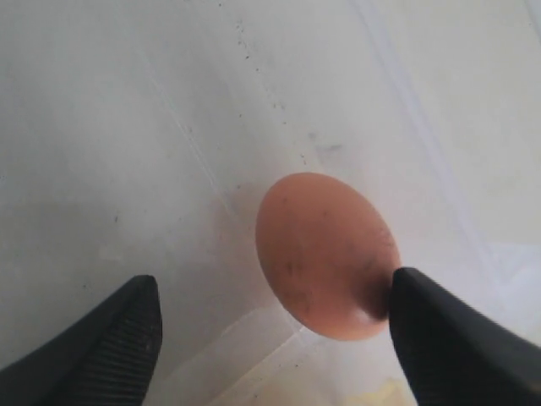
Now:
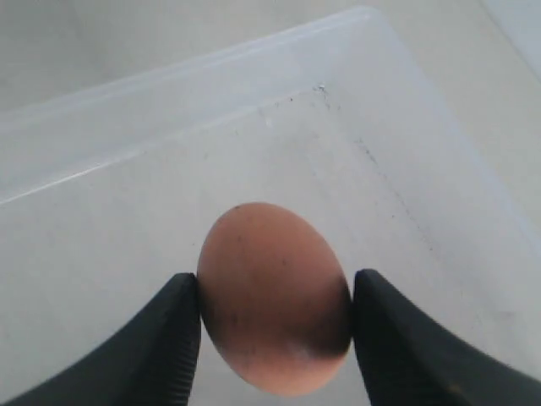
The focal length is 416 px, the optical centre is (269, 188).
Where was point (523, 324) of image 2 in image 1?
[377, 175]
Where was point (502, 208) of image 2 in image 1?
[377, 26]
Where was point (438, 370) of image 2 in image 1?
on the gripper
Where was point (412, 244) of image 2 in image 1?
[239, 57]
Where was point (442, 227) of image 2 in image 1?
[289, 39]
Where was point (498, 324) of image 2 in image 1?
[344, 174]
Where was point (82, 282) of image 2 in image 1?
out of view
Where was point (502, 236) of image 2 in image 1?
[370, 63]
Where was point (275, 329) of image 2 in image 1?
moved
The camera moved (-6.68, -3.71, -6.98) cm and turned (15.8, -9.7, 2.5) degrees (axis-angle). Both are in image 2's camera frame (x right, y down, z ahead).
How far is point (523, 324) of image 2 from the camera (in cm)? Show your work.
Same point in image 1: (377, 175)
Lens distortion: small
Without the rotation = (377, 175) rotated by (-15.8, 9.7, -2.5) degrees = (463, 288)
Shift in x = 463 - 523 = -60 px
Pixels from centre = 463 - 269 = 194 px
Depth = (focal length · move right - pixels from centre · move ahead) / shift = (416 · (-6.68) - 194 · (-6.98)) / (-60) = (-2778.88 - (-1354.12)) / (-60) = -1424.76 / (-60) = 23.7 cm
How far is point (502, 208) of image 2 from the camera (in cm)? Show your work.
Same point in image 1: (377, 26)
Lens distortion: small
Without the rotation = (377, 26) rotated by (-15.8, 9.7, -2.5) degrees = (442, 137)
Shift in y = 137 - 208 = -71 px
Pixels from centre = 137 - 188 = -51 px
Depth = (focal length · move down - pixels from centre · move ahead) / shift = (416 · (-3.71) - (-51) · (-6.98)) / (-71) = (-1543.36 - 355.98) / (-71) = -1899.34 / (-71) = 26.8 cm
